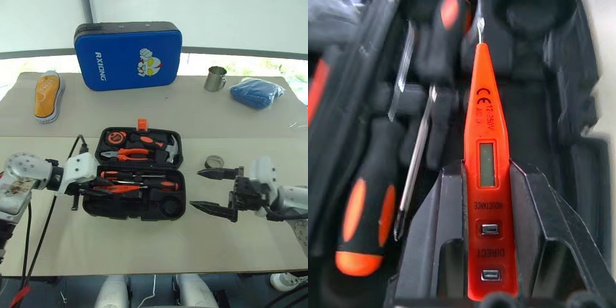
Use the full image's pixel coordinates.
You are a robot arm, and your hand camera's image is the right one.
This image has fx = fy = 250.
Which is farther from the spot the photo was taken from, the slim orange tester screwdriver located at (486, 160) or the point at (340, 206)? The point at (340, 206).
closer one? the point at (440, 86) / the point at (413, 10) The point at (440, 86).
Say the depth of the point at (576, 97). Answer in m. 0.142 meters.
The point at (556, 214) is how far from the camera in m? 0.064 meters.
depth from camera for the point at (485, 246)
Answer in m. 0.083 meters.
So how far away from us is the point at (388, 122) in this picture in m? 0.153 meters.
